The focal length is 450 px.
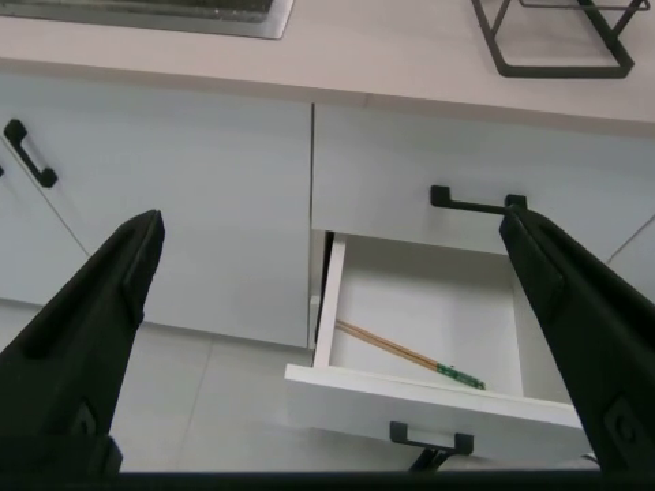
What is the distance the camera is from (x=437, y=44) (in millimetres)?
429

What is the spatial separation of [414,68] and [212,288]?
1.598 ft

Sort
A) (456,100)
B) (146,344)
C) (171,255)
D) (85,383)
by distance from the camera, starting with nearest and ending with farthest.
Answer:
(85,383) → (456,100) → (171,255) → (146,344)

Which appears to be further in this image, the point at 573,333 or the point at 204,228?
the point at 204,228

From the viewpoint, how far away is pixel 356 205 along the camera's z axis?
1.733 feet

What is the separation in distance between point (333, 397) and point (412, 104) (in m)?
0.323

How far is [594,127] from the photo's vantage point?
384 mm

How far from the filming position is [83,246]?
2.247 ft

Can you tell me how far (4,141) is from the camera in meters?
0.511

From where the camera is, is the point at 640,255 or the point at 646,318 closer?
the point at 646,318

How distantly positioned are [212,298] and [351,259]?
24.9 cm

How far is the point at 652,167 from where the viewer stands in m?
0.438

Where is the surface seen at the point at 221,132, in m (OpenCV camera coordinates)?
(-0.111, -0.117, 0.459)

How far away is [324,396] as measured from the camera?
1.650 feet

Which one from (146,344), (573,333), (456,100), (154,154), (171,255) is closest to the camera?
(573,333)

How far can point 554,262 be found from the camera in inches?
4.29

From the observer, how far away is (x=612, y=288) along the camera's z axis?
0.096 m

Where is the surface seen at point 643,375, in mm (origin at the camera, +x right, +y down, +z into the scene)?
(54, 22, 79)

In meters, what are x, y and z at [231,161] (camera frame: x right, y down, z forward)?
(-0.109, -0.094, 0.495)

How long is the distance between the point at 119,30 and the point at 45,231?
0.381 metres

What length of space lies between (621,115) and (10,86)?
573 mm

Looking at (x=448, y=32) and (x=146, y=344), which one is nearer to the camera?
(x=448, y=32)

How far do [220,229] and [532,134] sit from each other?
392mm
